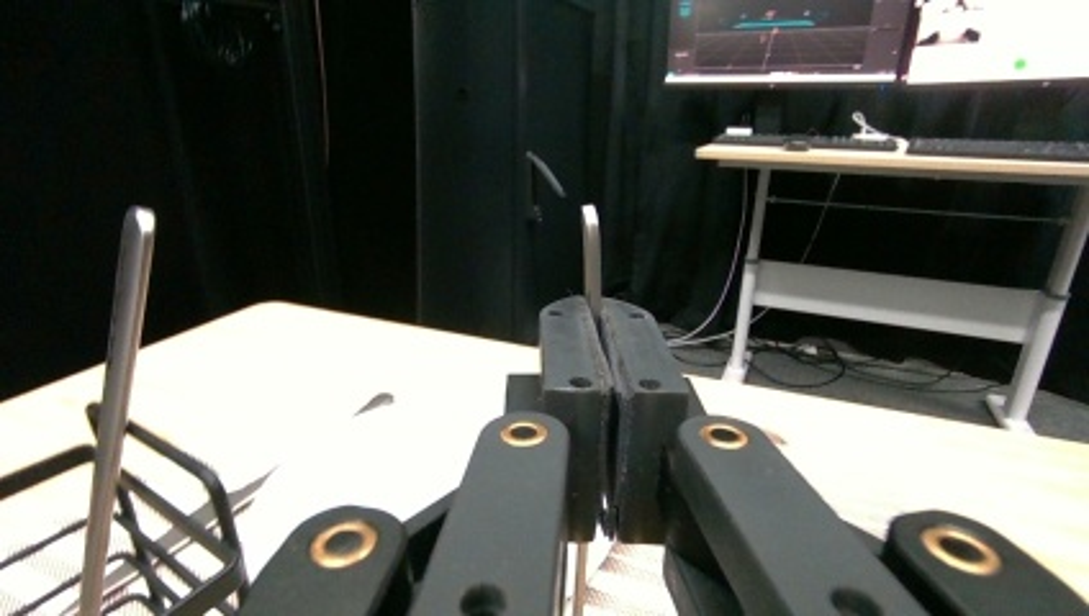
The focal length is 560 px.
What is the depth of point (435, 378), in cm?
47.3
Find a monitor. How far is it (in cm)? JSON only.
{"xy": [761, 44], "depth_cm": 151.8}
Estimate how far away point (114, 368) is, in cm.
12.9
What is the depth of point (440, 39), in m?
1.39
